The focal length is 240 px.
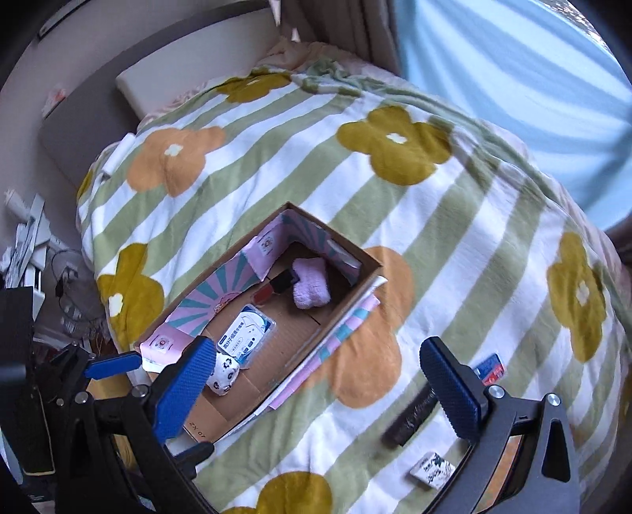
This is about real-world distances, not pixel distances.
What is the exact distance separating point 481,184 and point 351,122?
0.342 m

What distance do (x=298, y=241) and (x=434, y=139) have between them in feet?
1.360

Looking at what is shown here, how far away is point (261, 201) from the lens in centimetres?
45.1

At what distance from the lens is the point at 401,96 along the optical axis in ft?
1.766

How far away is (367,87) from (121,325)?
2.967 ft

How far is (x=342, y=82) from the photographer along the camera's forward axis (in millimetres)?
613

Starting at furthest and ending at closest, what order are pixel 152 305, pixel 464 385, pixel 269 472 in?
pixel 152 305 > pixel 269 472 > pixel 464 385

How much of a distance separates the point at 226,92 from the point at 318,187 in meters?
0.564

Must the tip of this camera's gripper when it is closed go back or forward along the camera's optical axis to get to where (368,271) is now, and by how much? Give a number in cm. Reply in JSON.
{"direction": "forward", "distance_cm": 18.1}

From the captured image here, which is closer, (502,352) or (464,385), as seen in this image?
(464,385)

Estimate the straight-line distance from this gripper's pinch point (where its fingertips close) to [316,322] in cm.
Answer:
24.2

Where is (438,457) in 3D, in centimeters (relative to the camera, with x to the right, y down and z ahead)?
(18.4, 28.1, 24.6)

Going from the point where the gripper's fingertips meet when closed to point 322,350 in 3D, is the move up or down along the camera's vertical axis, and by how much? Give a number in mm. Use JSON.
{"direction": "down", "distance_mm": 78}

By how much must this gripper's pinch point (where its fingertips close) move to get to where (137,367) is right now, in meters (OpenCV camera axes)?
(-0.164, 0.052, 0.033)

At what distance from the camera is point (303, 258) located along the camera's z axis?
0.403m

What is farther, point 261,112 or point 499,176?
point 261,112

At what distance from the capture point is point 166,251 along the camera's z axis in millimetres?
436

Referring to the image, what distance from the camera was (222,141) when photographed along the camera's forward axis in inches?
20.39

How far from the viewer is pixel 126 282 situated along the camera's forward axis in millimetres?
389

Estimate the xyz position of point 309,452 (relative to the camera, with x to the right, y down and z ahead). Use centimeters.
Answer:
(-1.0, 26.3, 27.6)

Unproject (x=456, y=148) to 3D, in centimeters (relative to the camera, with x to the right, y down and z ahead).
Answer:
(32.6, -28.1, 44.1)

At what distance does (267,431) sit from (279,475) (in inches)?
3.16

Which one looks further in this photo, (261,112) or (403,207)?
(261,112)

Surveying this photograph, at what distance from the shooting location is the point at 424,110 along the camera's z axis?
0.493m

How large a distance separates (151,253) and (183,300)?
0.743 feet

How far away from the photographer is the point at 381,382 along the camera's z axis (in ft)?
1.055

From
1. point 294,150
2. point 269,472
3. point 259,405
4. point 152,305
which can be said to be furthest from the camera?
point 294,150
